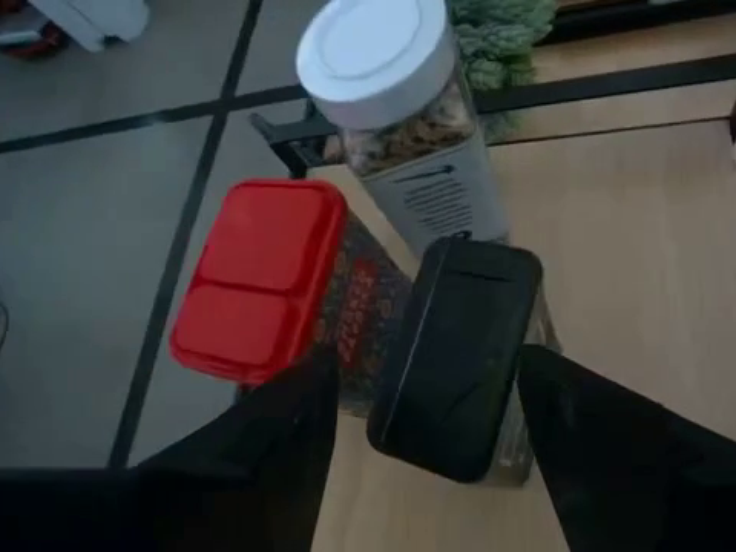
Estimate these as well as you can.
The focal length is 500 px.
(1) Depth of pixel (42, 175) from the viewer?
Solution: Roughly 224.5 centimeters.
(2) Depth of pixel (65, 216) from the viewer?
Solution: Roughly 204.5 centimeters.
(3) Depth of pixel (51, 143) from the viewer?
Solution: Roughly 232.3 centimeters.
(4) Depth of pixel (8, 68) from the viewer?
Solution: Roughly 285.8 centimeters.
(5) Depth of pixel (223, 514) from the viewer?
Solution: Roughly 4.7 centimeters.
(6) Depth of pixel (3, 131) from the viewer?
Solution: Roughly 258.1 centimeters.
